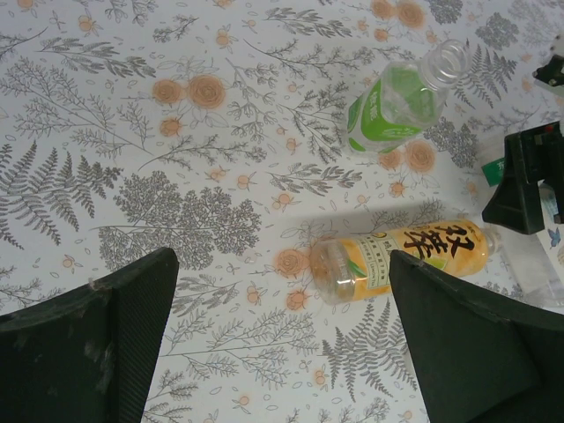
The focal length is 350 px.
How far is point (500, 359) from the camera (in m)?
0.074
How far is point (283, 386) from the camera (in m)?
0.342
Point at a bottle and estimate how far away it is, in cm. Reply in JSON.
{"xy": [402, 103], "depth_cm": 29.3}
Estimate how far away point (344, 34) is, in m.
0.422
